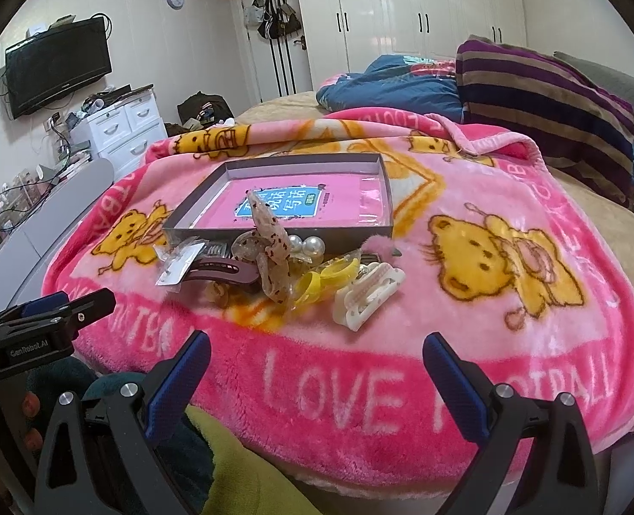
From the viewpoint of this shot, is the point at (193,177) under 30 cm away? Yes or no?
no
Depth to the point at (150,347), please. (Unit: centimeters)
around 23.0 cm
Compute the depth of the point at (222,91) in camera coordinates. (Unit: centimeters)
around 238.4 cm
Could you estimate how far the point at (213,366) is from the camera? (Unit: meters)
around 0.212 m
